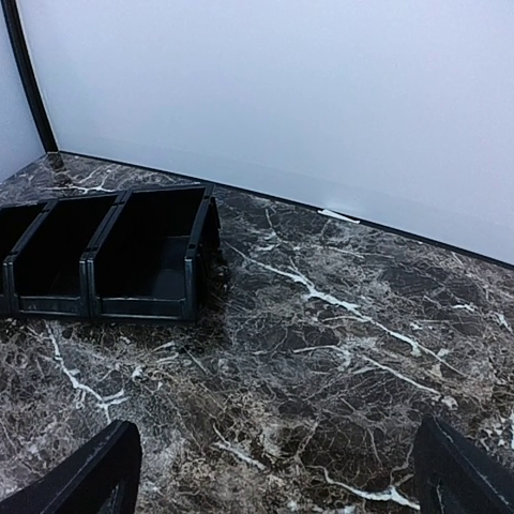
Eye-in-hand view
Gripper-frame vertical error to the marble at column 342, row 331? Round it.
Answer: down by 5 in
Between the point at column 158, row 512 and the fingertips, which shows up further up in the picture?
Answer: the fingertips
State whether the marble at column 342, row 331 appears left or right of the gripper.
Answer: right
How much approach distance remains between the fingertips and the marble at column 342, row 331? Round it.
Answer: 9 in
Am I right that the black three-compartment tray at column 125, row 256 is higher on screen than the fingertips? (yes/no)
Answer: yes
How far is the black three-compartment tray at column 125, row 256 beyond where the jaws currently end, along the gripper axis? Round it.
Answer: 13 in
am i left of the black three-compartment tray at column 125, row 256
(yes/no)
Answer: no
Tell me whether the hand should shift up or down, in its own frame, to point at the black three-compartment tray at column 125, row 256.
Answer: down
